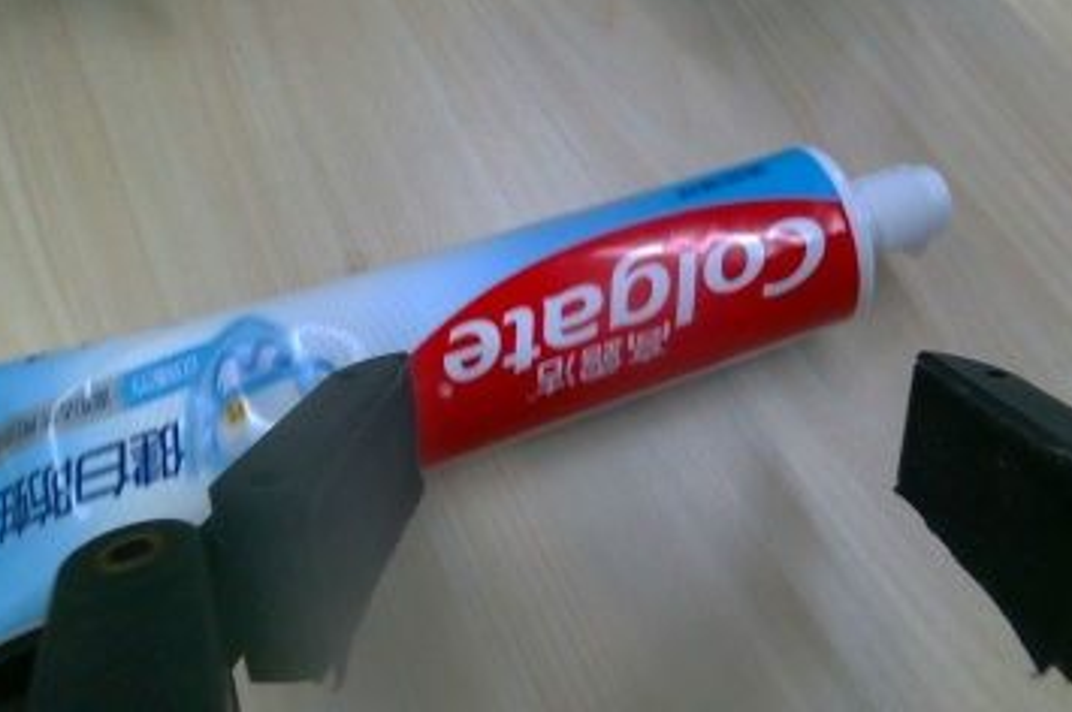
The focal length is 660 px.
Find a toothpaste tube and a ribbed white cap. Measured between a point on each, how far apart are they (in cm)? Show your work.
Toothpaste tube: pixel (554, 318), depth ≈ 11.8 cm
Ribbed white cap: pixel (901, 194), depth ≈ 13.7 cm
Gap in the image plane ≈ 7.6 cm
Depth gap = 13.7 - 11.8 = 1.9 cm
Total distance = √(gap in the image plane² + depth gap²) = √(7.6² + 1.9²) = 7.8 cm
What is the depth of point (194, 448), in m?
0.106
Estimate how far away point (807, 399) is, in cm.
14.4
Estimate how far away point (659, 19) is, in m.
0.180
